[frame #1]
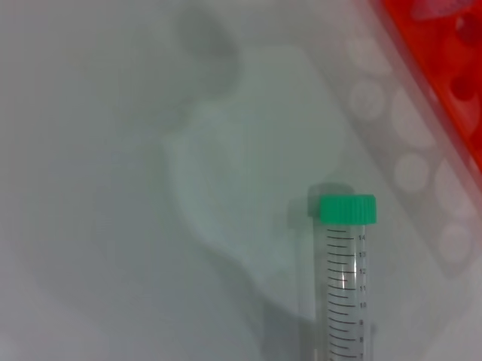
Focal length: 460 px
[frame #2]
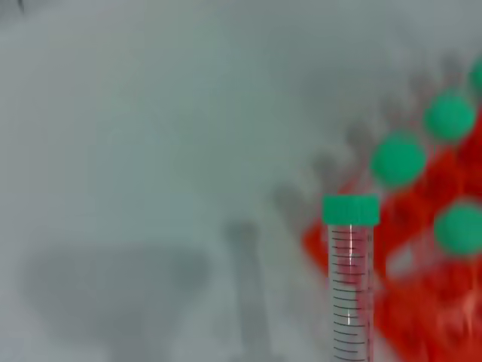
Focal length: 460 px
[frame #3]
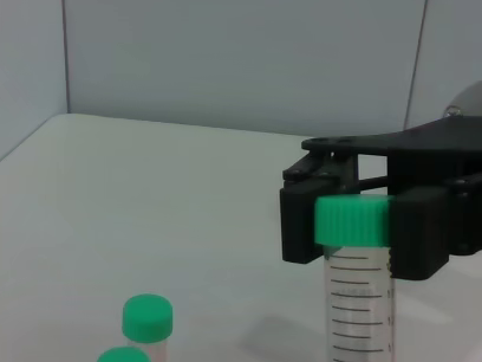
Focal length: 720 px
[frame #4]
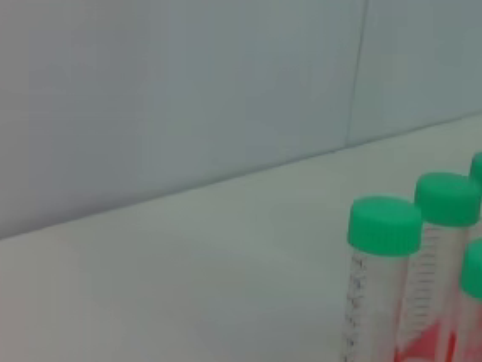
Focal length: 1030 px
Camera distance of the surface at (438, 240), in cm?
31.3 centimetres
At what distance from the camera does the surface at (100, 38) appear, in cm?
52.8 centimetres
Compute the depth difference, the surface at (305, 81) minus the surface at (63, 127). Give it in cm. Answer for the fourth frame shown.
12.3 centimetres
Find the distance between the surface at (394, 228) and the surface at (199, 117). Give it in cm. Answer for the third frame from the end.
14.8 centimetres
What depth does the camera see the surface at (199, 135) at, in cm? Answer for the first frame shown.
17.4 centimetres
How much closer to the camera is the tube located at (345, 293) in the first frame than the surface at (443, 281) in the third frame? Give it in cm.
36.8 centimetres
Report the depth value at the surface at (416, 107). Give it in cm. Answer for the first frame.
19.8 centimetres
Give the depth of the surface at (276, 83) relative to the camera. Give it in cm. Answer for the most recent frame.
63.5 centimetres
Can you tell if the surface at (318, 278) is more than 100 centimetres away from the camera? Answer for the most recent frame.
no
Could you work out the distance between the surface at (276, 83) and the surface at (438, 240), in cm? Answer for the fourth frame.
33.4 centimetres
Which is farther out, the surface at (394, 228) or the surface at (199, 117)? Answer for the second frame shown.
the surface at (199, 117)
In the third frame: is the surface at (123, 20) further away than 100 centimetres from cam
no
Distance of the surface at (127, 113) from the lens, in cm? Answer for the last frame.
55.8 centimetres
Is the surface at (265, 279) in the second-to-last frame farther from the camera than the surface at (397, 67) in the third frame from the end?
yes
